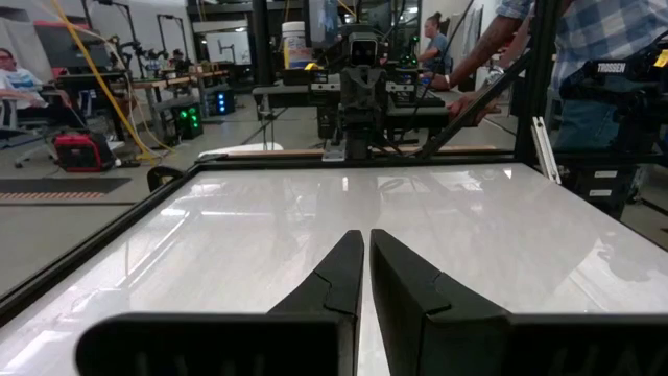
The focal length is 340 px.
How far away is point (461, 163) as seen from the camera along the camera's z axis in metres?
0.736

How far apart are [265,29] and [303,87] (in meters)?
0.218

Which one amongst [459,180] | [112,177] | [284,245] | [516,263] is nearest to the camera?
[516,263]

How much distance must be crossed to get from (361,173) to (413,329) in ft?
2.096

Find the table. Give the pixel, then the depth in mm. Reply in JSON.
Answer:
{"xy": [313, 225], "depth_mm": 504}

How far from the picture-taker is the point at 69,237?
2.216 metres

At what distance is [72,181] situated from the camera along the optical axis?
3.260 m

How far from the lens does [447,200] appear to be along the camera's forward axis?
564mm

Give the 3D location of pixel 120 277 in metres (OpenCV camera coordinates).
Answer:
(-0.256, 0.102, 0.397)

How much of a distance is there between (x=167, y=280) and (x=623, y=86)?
2.960 ft

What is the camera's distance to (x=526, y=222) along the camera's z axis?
1.567 feet

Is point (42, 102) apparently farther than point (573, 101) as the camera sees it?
Yes

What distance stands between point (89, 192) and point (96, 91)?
52.49 inches

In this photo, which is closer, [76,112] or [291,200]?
[291,200]

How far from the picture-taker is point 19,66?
350.3 cm

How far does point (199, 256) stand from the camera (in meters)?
0.435

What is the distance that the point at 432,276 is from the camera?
0.241ft

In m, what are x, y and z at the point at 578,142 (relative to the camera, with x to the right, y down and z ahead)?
(0.555, -0.112, 0.768)
